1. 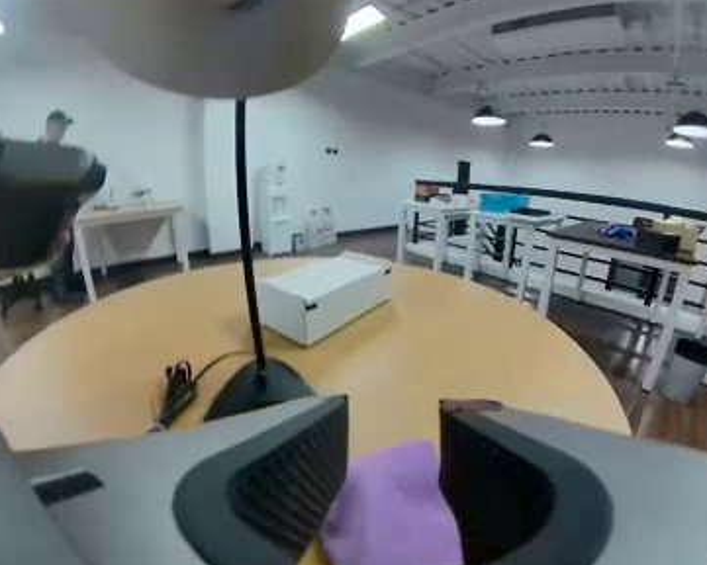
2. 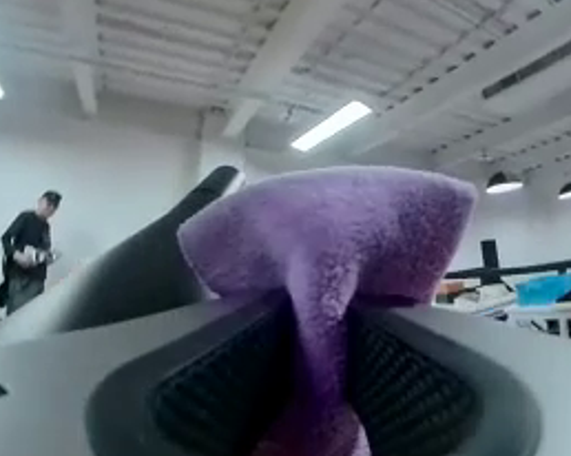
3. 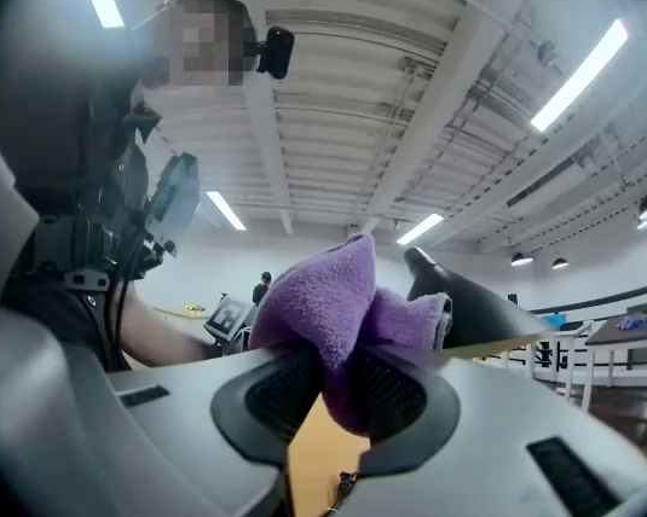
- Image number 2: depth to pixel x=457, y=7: 1.90 metres
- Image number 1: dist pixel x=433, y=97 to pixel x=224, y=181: 3.90 metres
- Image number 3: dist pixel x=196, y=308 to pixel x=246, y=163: 2.37 metres
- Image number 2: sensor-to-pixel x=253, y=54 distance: 2.70 metres
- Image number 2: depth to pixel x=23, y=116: 2.96 metres
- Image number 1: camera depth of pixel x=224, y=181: 3.29 metres
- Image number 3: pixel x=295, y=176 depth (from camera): 2.61 metres
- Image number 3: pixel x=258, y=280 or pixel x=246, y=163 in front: pixel x=246, y=163
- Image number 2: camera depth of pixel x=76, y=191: 3.23 metres
